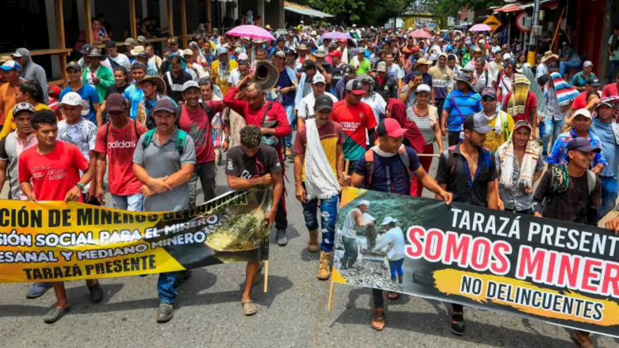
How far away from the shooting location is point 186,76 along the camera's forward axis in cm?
928

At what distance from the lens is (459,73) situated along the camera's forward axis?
8.15 meters

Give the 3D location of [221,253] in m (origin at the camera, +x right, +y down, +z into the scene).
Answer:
(-0.75, 0.68, 5.02)

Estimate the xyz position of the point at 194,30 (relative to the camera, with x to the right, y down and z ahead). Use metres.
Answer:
(-5.31, -6.61, 27.06)

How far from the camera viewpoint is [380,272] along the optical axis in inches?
184

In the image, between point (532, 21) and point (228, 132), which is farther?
point (532, 21)

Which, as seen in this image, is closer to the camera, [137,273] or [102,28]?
[137,273]

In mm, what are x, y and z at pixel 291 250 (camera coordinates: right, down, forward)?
(-197, 834, 6391)

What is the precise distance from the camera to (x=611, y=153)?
20.8 ft

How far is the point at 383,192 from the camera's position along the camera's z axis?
4770 millimetres

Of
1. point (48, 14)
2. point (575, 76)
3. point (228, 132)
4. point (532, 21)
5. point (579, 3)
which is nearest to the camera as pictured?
point (228, 132)

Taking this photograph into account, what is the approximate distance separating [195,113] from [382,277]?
3.03m

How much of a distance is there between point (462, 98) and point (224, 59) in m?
6.26

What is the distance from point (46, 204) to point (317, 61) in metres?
7.96

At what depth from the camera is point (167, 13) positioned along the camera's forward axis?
21.8 metres

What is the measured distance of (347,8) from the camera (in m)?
58.6

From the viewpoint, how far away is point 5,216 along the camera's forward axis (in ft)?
15.6

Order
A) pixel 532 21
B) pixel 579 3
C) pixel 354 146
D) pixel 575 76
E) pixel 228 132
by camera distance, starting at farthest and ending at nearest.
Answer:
pixel 579 3 > pixel 532 21 > pixel 575 76 > pixel 228 132 > pixel 354 146

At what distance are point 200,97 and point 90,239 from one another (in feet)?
9.73

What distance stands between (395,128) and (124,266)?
2.52 meters

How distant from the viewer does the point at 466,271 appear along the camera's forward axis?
14.9 ft

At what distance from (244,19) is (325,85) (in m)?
22.8

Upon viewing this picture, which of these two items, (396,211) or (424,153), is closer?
(396,211)
